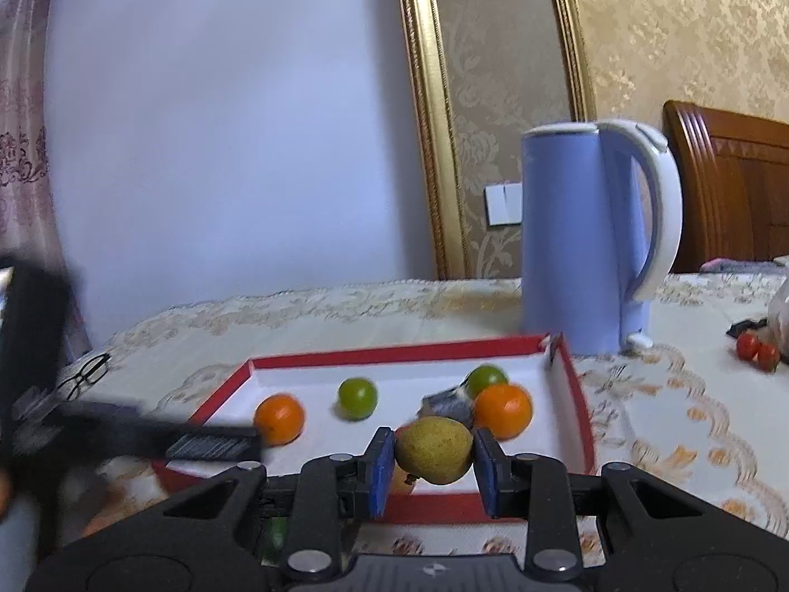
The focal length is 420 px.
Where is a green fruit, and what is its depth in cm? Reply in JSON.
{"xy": [433, 450], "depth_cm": 12.8}
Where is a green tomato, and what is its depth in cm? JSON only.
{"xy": [486, 375], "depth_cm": 33.2}
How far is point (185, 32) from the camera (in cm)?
78.2
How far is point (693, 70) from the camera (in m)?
0.798
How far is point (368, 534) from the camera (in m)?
0.234
